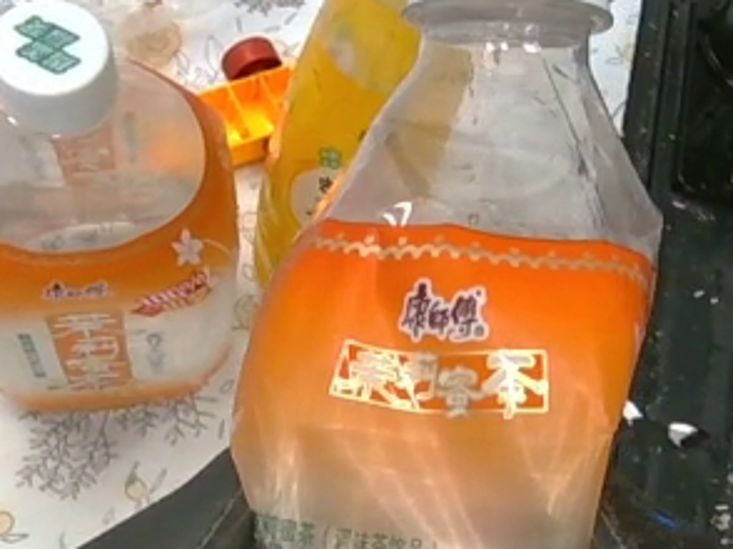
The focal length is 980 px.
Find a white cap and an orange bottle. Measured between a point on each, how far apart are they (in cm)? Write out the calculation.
White cap: pixel (53, 66), depth: about 23.7 cm
Orange bottle: pixel (76, 178), depth: about 26.5 cm
Gap across the image: about 2.4 cm
Depth gap = 26.5 - 23.7 = 2.8 cm
Total distance = sqrt(gap across the image^2 + depth gap^2) = sqrt(2.4^2 + 2.8^2) = 3.7 cm
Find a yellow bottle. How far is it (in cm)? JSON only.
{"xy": [357, 58], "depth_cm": 28.4}
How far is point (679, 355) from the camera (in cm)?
48.3
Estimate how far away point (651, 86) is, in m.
0.54
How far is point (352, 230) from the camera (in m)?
0.12
